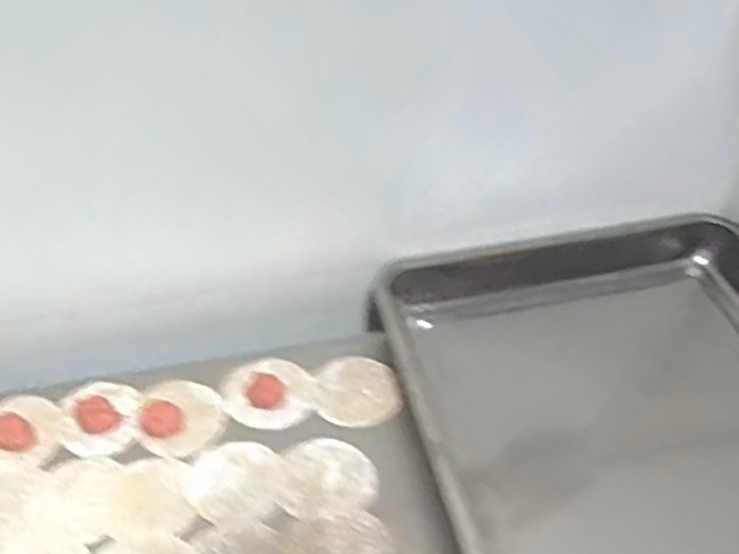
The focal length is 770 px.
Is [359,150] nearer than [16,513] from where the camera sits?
No

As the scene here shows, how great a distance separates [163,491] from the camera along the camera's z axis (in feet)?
2.030

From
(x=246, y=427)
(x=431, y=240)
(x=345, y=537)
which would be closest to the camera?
(x=345, y=537)

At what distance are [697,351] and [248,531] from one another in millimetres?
473

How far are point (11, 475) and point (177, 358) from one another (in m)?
0.191

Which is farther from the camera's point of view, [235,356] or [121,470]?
[235,356]

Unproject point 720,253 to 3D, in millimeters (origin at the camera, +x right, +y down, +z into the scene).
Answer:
(354, -23, 786)

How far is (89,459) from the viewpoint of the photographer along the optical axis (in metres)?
0.645

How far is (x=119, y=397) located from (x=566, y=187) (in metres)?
0.467

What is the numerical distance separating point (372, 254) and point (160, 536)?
0.326 metres

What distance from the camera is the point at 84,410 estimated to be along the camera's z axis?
668 millimetres

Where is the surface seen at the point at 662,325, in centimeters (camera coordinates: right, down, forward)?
(29.4, 4.8, 77.8)

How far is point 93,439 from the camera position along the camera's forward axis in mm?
658

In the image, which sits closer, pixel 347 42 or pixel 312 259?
pixel 347 42

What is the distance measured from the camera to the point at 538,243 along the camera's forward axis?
0.763 metres

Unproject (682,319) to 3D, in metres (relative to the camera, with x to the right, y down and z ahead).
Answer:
(0.308, 0.042, 0.762)

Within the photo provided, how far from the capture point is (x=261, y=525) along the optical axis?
0.596m

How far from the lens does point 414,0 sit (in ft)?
2.084

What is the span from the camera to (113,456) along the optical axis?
649 mm

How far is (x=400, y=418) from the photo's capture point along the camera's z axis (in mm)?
667

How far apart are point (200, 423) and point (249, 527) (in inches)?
4.50

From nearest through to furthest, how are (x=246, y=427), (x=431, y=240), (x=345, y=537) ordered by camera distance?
(x=345, y=537) < (x=246, y=427) < (x=431, y=240)

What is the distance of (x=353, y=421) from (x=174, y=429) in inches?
6.10
